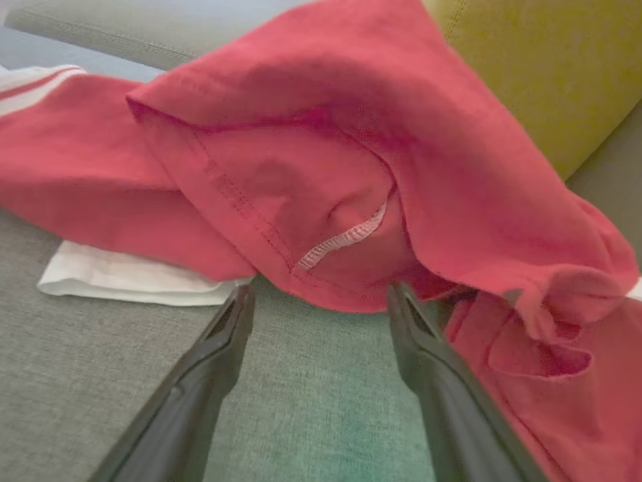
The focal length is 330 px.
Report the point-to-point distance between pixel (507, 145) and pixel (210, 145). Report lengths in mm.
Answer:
111
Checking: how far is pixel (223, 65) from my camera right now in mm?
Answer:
117
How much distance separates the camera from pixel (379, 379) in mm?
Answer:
146
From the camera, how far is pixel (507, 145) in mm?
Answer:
124
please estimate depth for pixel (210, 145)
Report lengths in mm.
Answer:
129
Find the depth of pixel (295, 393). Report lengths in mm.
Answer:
131
